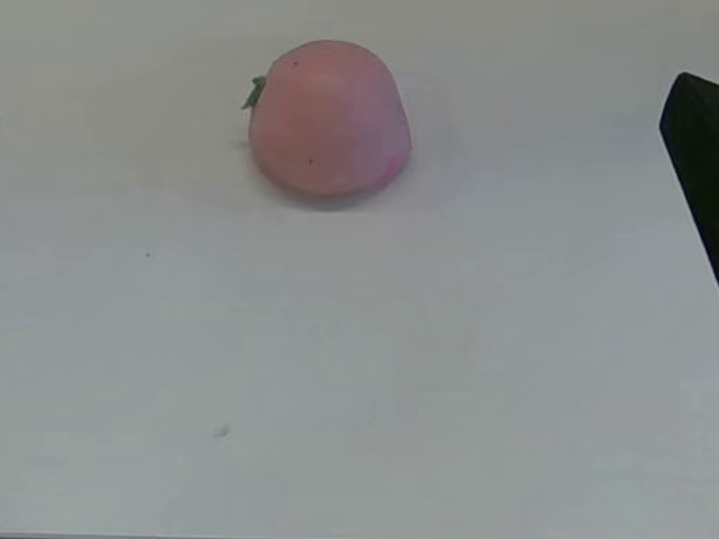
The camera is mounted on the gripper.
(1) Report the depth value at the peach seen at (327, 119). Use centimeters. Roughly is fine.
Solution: 32
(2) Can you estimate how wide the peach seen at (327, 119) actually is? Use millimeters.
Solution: 60
